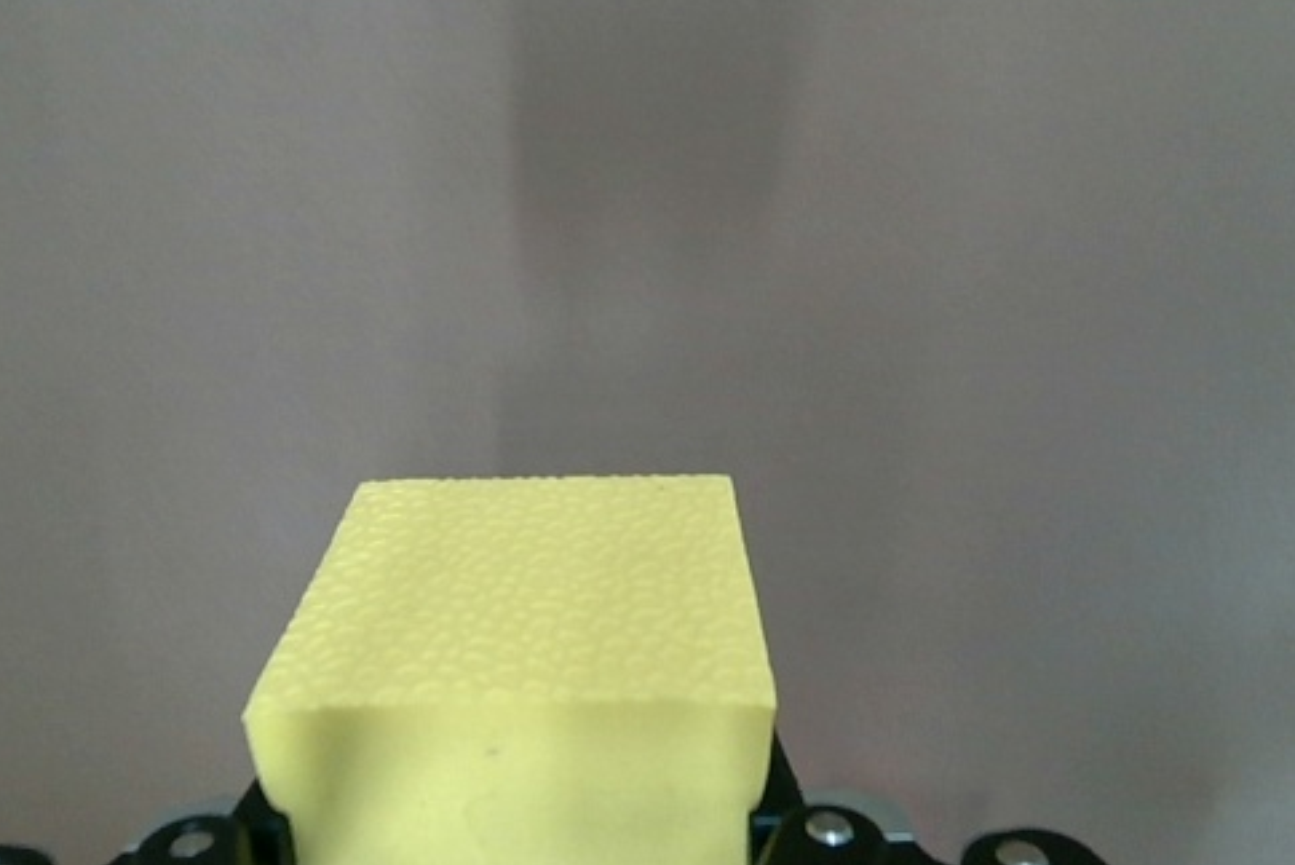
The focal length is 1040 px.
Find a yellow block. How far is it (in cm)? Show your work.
Position in the image: (507, 719)
Opposite edges: (247, 735), (769, 735)
Apparent size = 769 − 247 = 522 px
True size ≈ 5.7 cm
Depth = focal length × true size ÷ apparent size = 1040 × 5.7 ÷ 522 = 11.4 cm
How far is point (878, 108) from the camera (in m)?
0.264
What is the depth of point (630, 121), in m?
0.259
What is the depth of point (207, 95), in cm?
24.8
